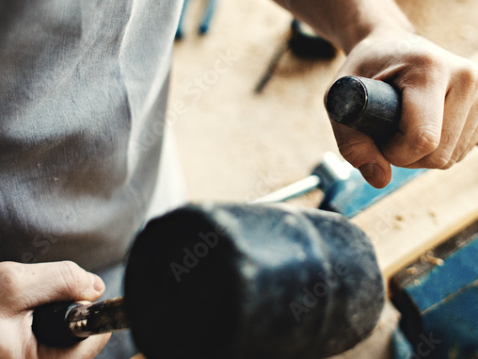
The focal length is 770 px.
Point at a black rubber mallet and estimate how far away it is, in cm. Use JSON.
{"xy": [235, 289], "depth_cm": 33.9}
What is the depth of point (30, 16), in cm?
42.4
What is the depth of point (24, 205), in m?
0.509
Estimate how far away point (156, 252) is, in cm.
36.2
